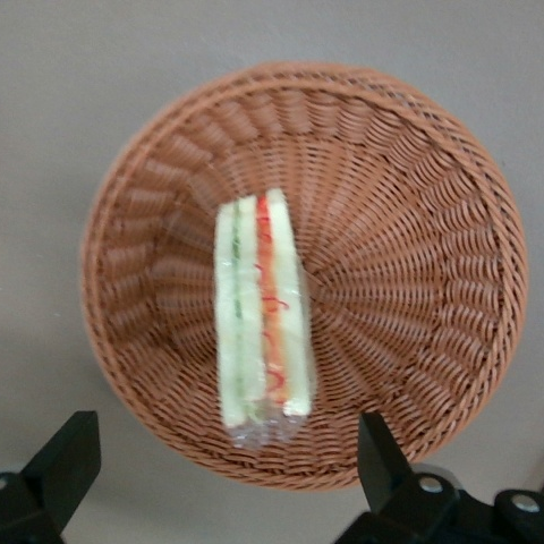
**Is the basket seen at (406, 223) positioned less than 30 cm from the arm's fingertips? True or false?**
True

